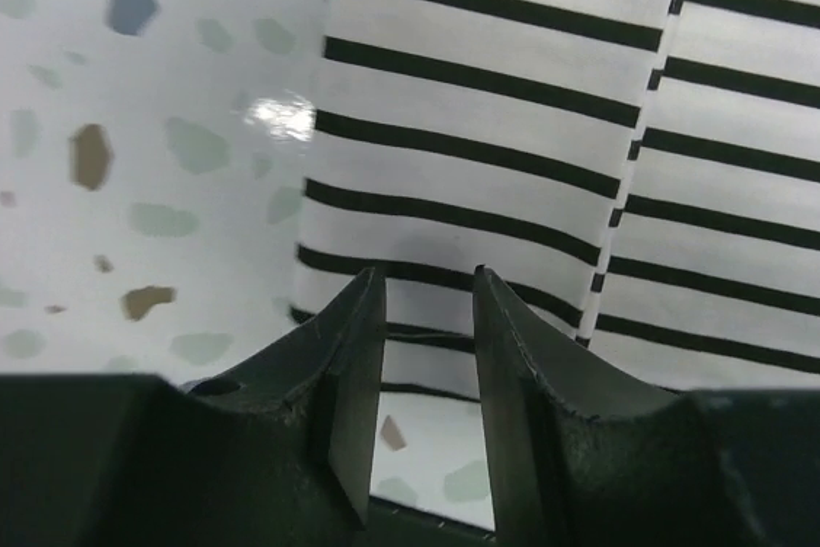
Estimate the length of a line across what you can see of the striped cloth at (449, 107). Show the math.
Physical size ~ 8.7 cm
Endpoints: (317, 87), (632, 135)
Size in pixels = sqrt((632 - 317)**2 + (135 - 87)**2) = 319 px
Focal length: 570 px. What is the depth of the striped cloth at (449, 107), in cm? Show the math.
Distance = focal length * physical size / size in pixels = 570 * 8.7 / 319 = 15.5 cm
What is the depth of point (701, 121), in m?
0.152
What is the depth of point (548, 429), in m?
0.058
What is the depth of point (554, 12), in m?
0.146
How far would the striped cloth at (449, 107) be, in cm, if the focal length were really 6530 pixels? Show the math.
Distance = focal length * physical size / size in pixels = 6530 * 8.7 / 319 = 178.1 cm
